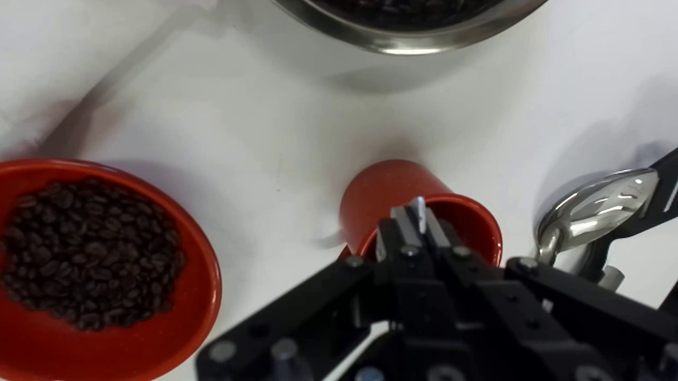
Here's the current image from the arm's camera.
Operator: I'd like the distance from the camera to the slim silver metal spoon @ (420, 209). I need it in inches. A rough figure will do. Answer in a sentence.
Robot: The slim silver metal spoon @ (420, 209) appears at a camera distance of 6 in.
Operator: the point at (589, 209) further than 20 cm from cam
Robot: Yes.
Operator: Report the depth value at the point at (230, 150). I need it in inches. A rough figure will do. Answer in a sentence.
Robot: The range from the camera to the point at (230, 150) is 10 in.
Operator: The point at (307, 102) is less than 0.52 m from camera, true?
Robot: Yes.
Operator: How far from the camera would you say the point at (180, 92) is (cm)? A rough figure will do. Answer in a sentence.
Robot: Measured from the camera, the point at (180, 92) is 24 cm away.
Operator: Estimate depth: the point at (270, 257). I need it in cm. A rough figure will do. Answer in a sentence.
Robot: In this image, the depth of the point at (270, 257) is roughly 30 cm.
